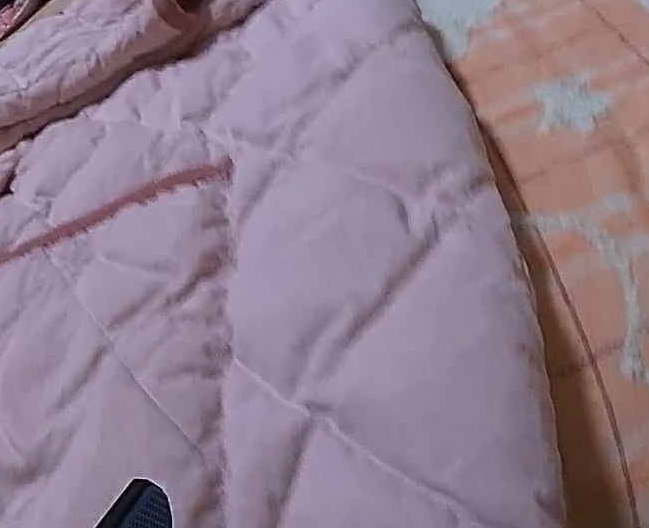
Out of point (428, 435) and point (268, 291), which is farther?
point (268, 291)

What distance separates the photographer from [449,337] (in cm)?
14.3

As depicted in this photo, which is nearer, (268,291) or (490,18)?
(268,291)

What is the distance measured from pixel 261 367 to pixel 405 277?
1.79 inches

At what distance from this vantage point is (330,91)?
235 mm

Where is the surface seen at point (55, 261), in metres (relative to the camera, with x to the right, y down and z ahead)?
(-0.117, -0.003, 0.248)

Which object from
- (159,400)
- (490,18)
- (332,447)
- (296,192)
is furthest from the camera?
(490,18)

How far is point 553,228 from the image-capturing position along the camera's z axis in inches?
7.58

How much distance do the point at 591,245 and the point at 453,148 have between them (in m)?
0.054

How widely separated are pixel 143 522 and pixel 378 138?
0.144 m

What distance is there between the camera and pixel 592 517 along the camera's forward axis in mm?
138

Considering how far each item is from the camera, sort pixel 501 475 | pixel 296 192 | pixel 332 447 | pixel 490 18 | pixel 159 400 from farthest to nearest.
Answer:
1. pixel 490 18
2. pixel 296 192
3. pixel 159 400
4. pixel 332 447
5. pixel 501 475

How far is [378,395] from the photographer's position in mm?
141

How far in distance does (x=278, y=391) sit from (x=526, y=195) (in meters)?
0.112

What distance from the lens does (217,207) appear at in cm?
21.9

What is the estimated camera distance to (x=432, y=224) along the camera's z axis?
0.566 feet

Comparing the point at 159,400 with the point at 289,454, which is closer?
the point at 289,454

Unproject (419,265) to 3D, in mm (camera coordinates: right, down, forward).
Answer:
(25, 0, 163)

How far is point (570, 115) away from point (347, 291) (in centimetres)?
12.7

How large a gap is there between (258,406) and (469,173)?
94 millimetres

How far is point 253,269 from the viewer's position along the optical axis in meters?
0.188

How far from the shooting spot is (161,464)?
15.7 centimetres

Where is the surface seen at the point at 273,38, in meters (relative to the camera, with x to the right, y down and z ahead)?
(-0.029, -0.118, 0.308)
